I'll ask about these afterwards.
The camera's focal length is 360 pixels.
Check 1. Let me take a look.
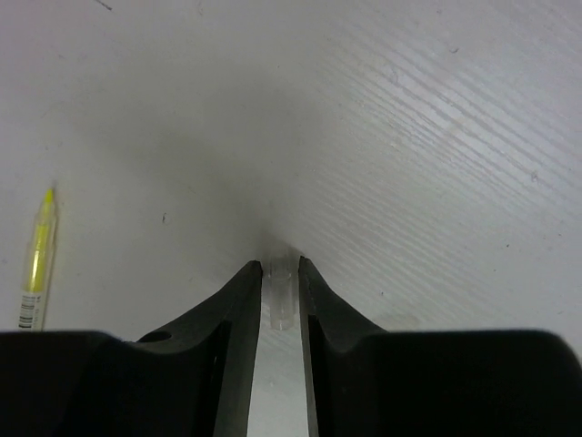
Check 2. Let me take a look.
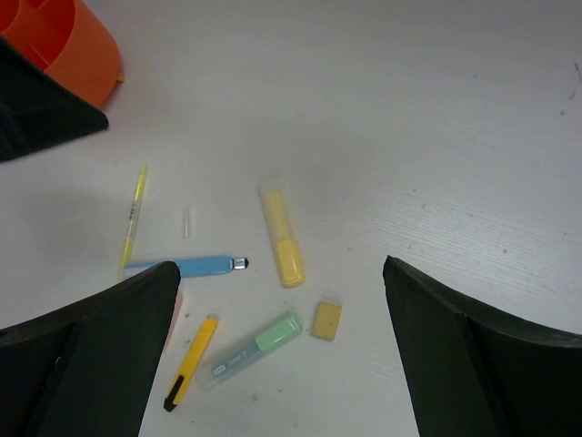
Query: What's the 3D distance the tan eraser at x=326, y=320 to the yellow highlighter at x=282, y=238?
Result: 9.2 centimeters
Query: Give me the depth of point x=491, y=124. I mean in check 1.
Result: 13.1 centimeters
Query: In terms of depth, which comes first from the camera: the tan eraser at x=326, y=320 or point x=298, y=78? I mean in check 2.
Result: the tan eraser at x=326, y=320
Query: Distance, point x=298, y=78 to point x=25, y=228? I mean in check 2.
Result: 38.3 centimeters
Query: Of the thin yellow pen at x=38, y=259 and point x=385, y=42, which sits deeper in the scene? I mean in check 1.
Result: the thin yellow pen at x=38, y=259
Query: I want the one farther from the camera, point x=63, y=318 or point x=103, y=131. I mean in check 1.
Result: point x=63, y=318
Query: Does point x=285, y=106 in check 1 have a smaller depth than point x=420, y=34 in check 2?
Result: yes
